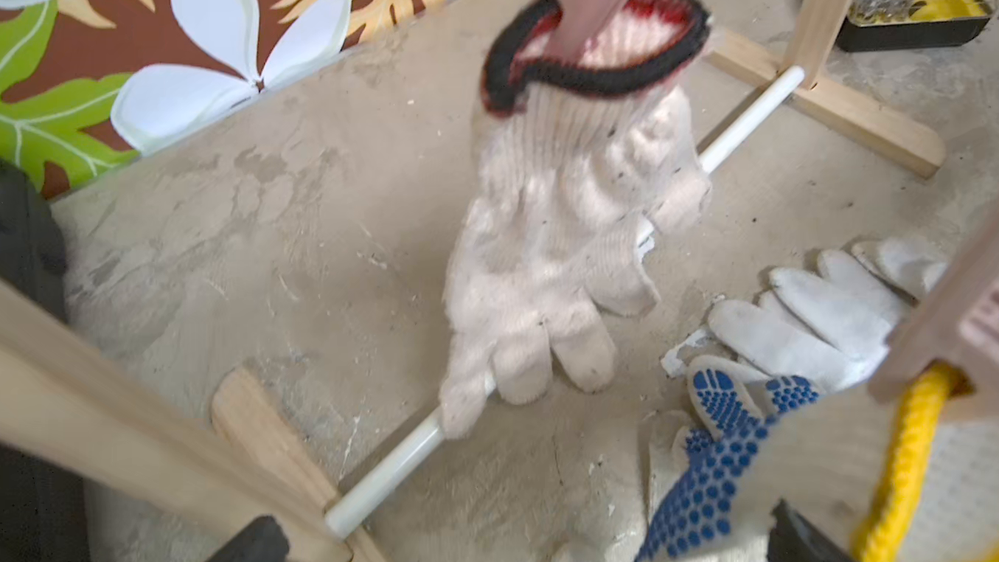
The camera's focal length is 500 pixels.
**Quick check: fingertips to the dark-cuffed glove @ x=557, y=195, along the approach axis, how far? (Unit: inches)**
3.3

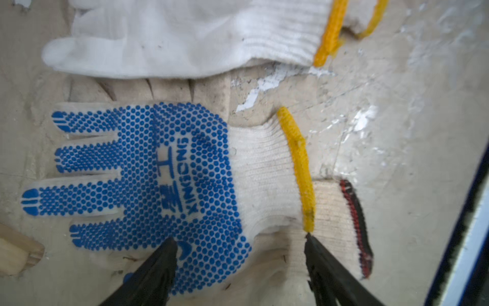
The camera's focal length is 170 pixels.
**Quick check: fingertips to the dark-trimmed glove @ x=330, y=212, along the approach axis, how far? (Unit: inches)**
0.9

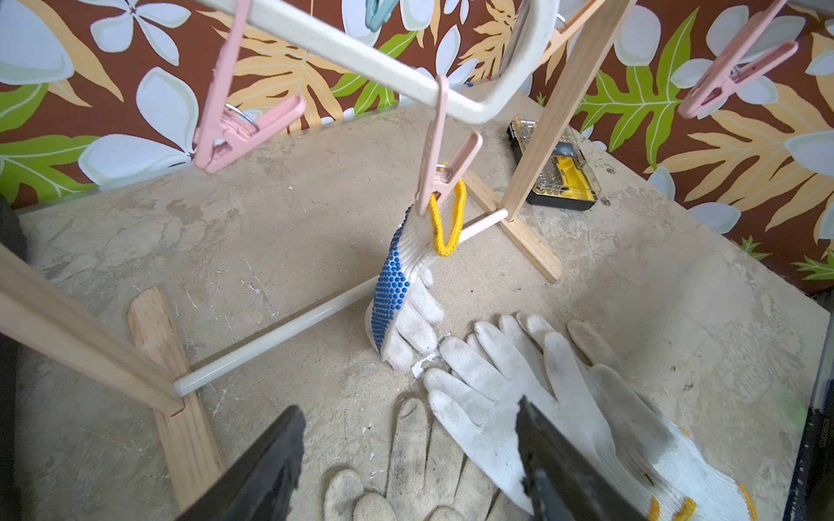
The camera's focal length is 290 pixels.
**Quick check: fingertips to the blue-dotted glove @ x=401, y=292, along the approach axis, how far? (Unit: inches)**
4.4

